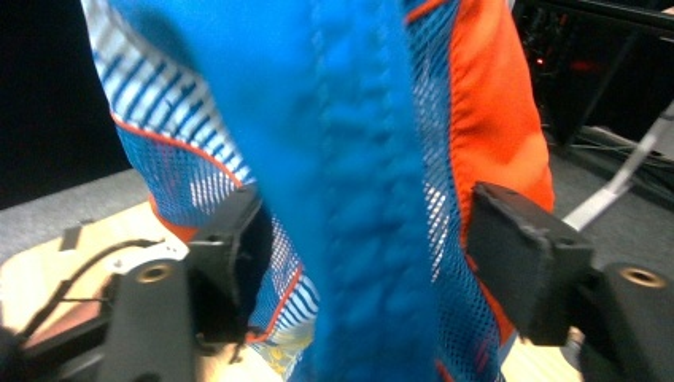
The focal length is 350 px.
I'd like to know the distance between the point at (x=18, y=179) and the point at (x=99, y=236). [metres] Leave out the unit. 1.01
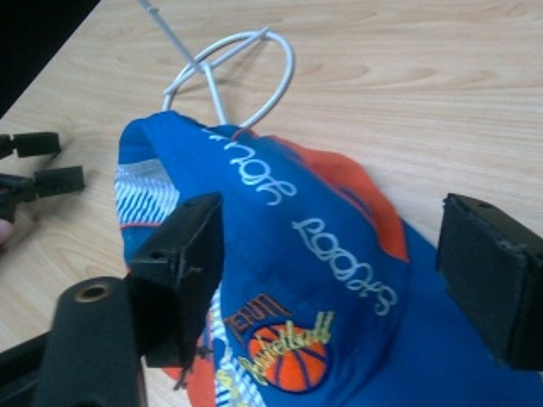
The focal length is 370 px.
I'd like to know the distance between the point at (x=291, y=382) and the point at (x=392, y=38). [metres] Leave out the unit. 0.26
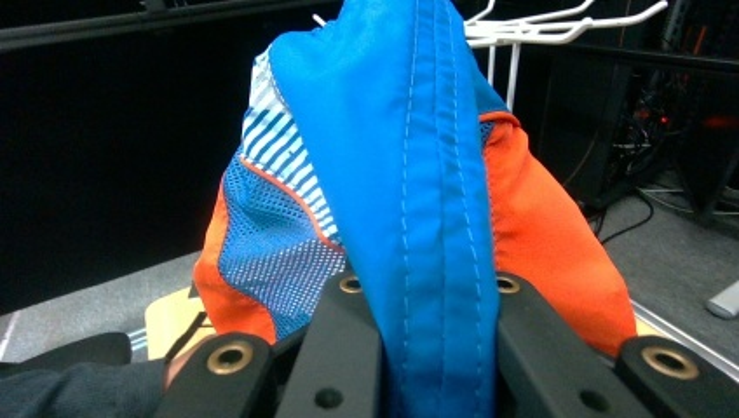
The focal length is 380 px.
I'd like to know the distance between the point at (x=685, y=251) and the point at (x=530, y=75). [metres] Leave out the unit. 0.93
